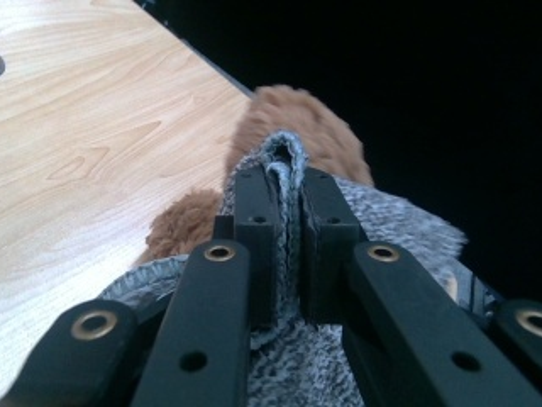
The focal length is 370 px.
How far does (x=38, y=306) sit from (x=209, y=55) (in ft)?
1.581

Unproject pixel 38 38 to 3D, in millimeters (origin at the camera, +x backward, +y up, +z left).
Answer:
(-358, 166, 234)

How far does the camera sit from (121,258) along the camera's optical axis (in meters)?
0.262

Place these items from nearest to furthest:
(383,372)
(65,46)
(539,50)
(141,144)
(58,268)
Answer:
(383,372) → (58,268) → (141,144) → (65,46) → (539,50)

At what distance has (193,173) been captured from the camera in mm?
351

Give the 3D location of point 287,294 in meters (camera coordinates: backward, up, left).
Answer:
(-0.098, -0.024, -0.004)

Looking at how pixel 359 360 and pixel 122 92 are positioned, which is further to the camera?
pixel 122 92

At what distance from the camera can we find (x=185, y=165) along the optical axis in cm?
35.2

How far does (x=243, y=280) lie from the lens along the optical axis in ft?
0.223

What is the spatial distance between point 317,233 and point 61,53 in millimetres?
389

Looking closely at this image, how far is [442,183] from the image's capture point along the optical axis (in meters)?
0.605

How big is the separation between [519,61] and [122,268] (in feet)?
1.855

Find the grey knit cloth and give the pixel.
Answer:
(398, 221)

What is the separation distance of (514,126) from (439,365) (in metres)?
0.595

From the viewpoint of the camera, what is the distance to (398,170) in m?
0.635

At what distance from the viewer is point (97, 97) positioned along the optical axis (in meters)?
0.348

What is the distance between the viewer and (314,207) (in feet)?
0.294

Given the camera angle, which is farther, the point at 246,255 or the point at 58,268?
the point at 58,268
